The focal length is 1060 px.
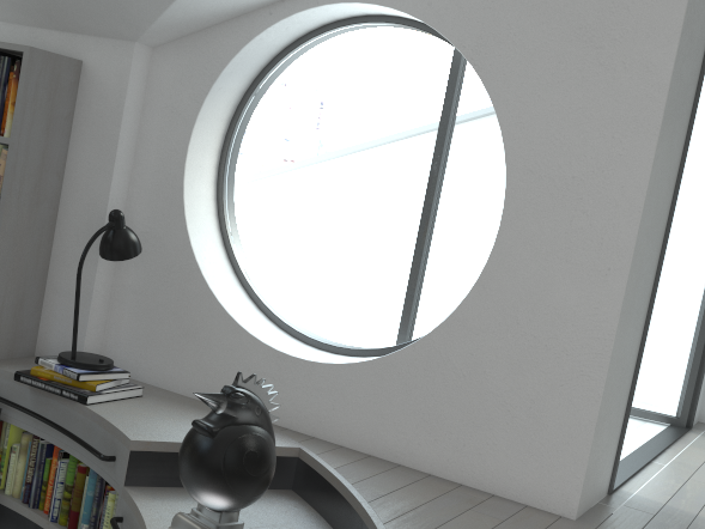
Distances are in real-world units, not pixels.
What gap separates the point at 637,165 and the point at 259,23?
170 centimetres

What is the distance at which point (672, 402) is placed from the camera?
27331mm

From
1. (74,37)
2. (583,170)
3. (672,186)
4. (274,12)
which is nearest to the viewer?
(583,170)

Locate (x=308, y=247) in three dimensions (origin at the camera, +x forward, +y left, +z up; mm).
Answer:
(24897, 1044, 406)

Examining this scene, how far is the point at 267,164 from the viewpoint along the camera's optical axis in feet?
117

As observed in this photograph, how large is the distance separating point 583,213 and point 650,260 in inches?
16.7

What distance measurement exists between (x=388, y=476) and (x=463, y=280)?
37.5 metres

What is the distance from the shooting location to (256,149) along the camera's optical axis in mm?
35459

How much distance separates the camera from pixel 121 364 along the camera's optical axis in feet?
15.7

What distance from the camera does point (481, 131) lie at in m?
41.2

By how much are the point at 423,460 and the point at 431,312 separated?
123 feet

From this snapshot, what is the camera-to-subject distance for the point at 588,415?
3.86 metres

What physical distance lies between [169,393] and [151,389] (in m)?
0.08

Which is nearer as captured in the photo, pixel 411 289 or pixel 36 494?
pixel 36 494

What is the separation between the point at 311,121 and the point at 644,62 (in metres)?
32.3

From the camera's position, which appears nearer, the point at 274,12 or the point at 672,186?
the point at 672,186

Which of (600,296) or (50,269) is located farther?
(50,269)

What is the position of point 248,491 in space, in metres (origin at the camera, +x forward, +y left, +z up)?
(3.35, 0.33, -0.72)

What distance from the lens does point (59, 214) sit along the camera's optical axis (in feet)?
15.7

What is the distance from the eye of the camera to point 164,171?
4698 mm

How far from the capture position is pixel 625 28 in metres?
3.82

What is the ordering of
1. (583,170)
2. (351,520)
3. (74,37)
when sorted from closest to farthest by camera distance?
(351,520), (583,170), (74,37)

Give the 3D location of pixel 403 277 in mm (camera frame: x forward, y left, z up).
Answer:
(24579, -1187, -293)
